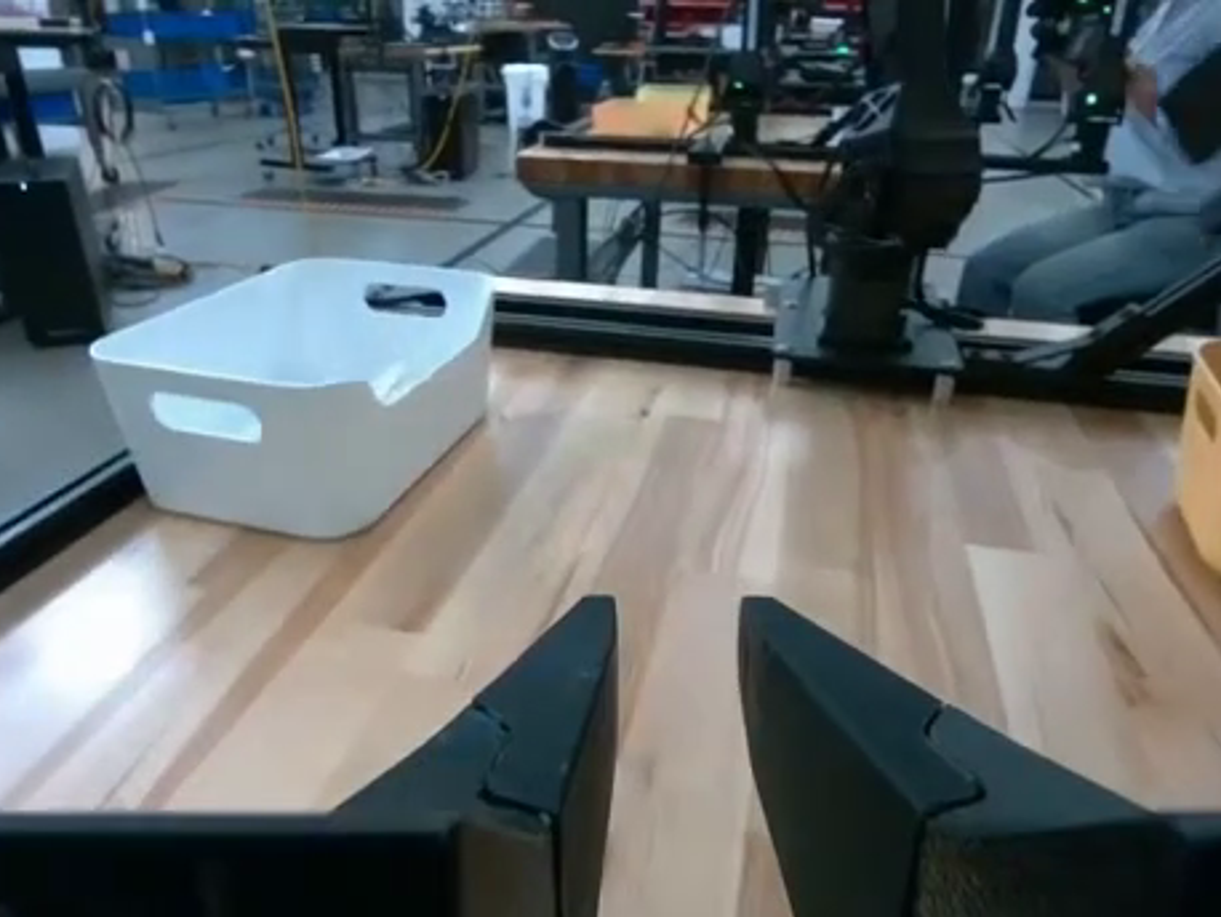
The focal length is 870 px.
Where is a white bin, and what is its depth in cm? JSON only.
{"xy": [291, 395], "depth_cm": 36.7}
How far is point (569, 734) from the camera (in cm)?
6.8
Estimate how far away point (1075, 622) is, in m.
0.364
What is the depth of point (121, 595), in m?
0.366
